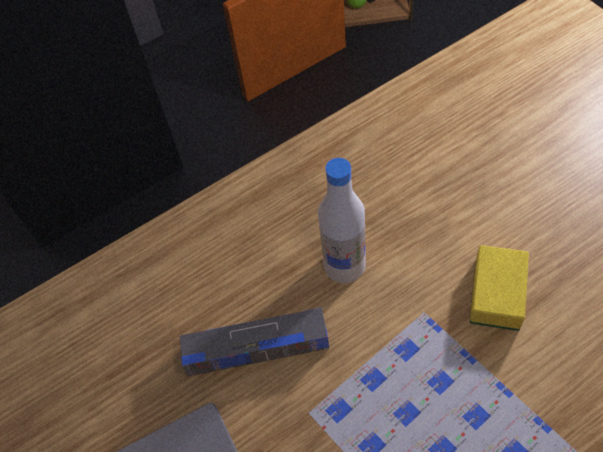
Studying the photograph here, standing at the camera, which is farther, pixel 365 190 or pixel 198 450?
pixel 365 190

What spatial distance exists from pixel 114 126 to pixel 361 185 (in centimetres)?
113.9

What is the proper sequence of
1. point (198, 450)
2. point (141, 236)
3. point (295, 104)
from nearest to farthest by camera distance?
point (198, 450) → point (141, 236) → point (295, 104)

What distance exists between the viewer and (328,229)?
0.93 meters

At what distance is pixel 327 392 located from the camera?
3.131 ft

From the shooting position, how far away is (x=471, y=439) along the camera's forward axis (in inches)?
35.68

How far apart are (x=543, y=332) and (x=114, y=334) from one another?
1.916 ft

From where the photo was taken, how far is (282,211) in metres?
1.11

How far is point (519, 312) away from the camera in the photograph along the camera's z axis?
0.95 m

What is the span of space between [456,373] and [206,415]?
12.87 inches

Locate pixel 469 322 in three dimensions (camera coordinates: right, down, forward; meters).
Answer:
(0.226, 0.131, 0.990)

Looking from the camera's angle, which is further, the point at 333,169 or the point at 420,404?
the point at 420,404

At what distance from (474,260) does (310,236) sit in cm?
23.8

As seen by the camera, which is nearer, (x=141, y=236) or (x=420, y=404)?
(x=420, y=404)

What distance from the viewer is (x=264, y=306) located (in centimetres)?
102.9

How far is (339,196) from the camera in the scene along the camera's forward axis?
88.5 cm

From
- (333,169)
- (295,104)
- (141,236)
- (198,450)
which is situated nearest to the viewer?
(333,169)

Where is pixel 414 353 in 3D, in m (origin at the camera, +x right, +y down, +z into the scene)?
(0.149, 0.169, 0.973)

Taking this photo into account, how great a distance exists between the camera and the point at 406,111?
3.935 ft

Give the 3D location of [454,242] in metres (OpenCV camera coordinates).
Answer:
(0.222, 0.023, 1.060)

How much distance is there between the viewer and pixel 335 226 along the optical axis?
3.015 ft

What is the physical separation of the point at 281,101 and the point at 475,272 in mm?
1576

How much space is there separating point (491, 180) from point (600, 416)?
0.38 m
